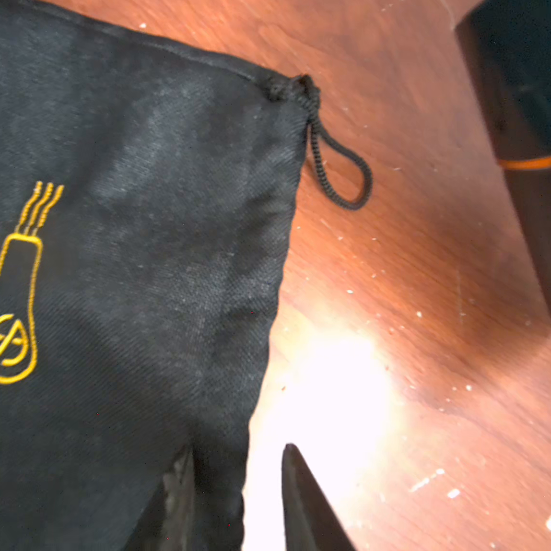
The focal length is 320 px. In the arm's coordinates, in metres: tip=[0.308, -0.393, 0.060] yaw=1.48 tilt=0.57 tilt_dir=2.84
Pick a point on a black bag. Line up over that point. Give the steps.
Black bag: at (86, 225)
Where the gripper would land: (238, 445)
Error right in the picture ≈ -0.051 m
Error up in the picture ≈ 0.067 m
Picture right, in the arm's axes = (cos(yaw), sin(yaw)) = (cos(1.48), sin(1.48)) = (0.091, 0.996)
Picture up, in the arm's axes = (-sin(yaw), cos(yaw)) = (-0.996, 0.091)
Move = error right × picture right + error up × picture up = -0.051 × (0.091, 0.996) + 0.067 × (-0.996, 0.091) = (-0.071, -0.045) m
Target = tip + move = (0.308, -0.393) + (-0.071, -0.045) = (0.237, -0.438) m
Distance to move = √((-0.071)² + (-0.045)²) = 0.084 m
Lined up already (within 0.02 m)? 0.084 ≥ 0.02, so no
